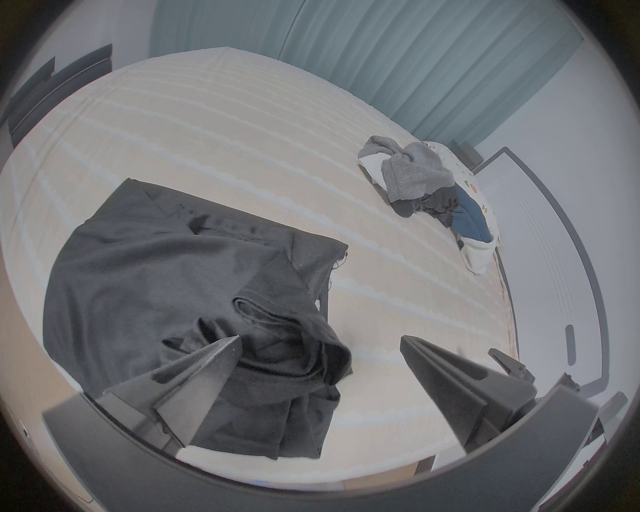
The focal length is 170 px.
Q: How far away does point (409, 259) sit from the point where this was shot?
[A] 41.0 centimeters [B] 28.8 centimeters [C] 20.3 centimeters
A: B
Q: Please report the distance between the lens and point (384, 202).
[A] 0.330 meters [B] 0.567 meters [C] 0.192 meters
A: A
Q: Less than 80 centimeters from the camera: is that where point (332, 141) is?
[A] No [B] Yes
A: B
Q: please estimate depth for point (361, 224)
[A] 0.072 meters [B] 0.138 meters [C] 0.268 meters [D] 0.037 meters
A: C
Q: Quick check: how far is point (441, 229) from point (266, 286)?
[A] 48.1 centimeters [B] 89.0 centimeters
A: A
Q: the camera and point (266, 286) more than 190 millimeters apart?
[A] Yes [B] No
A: B
